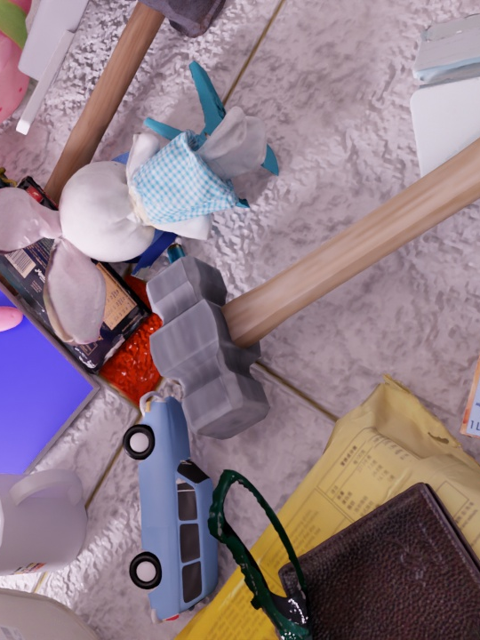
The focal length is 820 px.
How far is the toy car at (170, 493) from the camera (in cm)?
55.7
